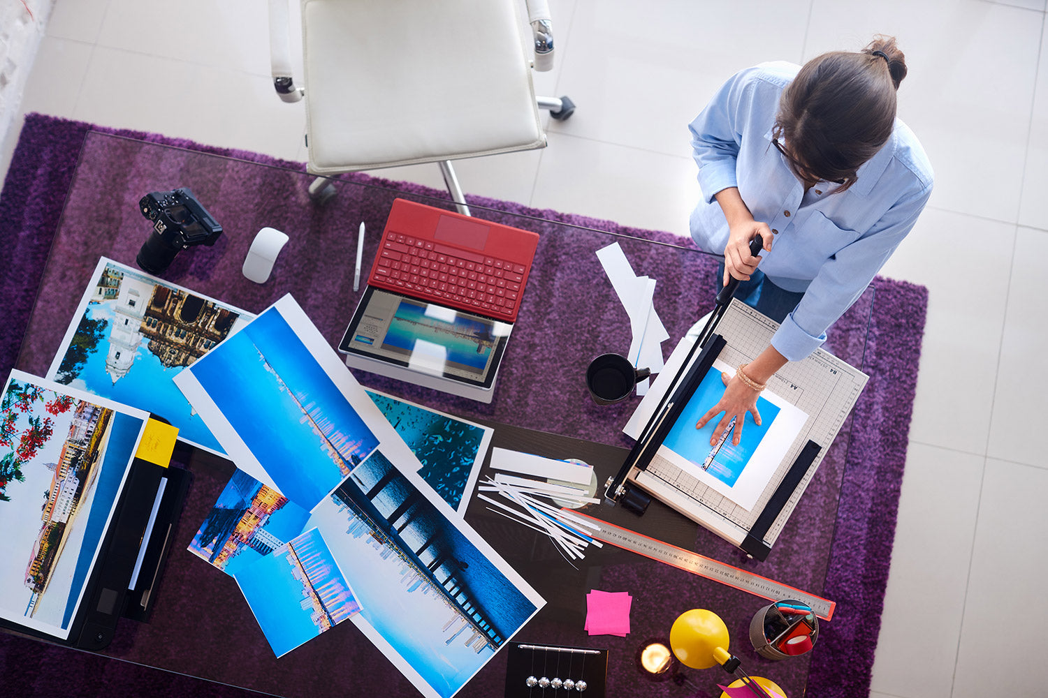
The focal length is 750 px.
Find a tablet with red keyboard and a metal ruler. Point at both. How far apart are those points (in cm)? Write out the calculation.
Tablet with red keyboard: pixel (454, 260), depth ≈ 145.7 cm
Metal ruler: pixel (704, 565), depth ≈ 141.9 cm
Gap across the image ≈ 75.6 cm
Depth gap = 145.7 − 141.9 = 3.8 cm
Straight-line distance = √(gap across the image² + depth gap²) = √(75.6² + 3.8²) = 75.7 cm
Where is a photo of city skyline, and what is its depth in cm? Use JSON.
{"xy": [142, 343], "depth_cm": 147.3}
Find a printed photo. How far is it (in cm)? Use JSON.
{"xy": [280, 410], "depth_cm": 144.9}
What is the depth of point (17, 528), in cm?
140.5
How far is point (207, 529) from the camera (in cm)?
141.9
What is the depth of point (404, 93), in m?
1.672
